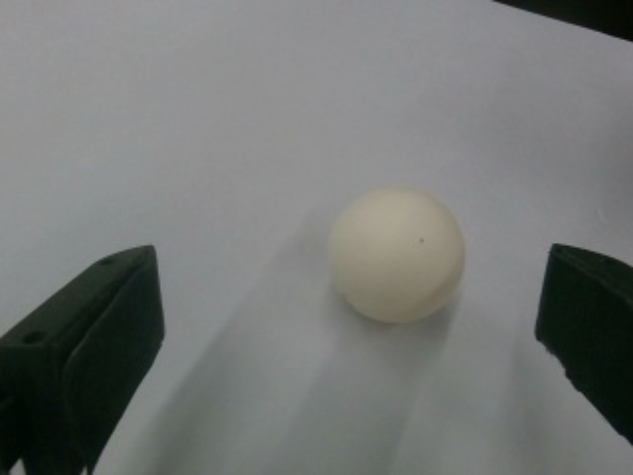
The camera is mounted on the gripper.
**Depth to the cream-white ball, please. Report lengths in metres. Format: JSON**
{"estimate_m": 0.111}

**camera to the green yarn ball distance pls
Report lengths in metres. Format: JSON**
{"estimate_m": null}

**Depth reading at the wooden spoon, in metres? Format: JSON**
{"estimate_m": null}

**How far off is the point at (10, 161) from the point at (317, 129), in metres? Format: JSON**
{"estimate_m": 0.126}

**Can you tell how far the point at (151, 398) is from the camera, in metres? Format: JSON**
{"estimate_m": 0.112}

